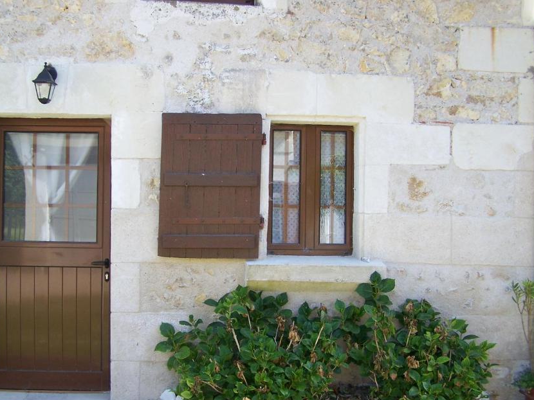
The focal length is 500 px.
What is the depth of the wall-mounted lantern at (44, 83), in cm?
352.1
